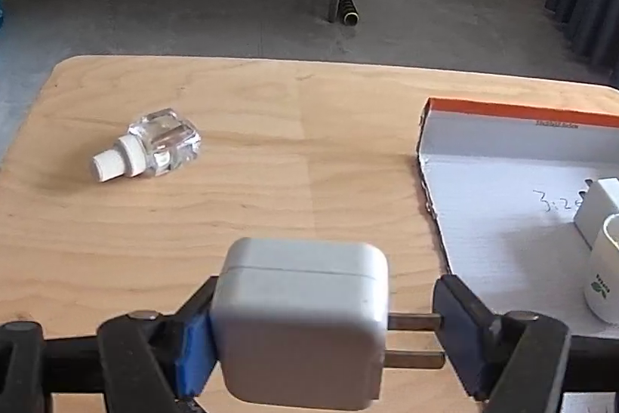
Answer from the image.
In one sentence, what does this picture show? A gripper is holding a white plug-in power adapter over a wooden table with a small clear bottle and an orange-edged cardboard tray on it.
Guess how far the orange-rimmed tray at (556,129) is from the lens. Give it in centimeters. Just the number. 40.4
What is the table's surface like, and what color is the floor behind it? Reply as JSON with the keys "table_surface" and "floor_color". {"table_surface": "light wood", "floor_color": "grey"}
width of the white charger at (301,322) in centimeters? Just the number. 3.8
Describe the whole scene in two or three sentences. A two-jawed gripper holds a white power adapter with two metal prongs above a light wooden table. A small clear bottle with a white cap lies on its side on the table, and an open cardboard piece with an orange edge sits to the right with white objects on it. A grey floor is visible beyond the table.
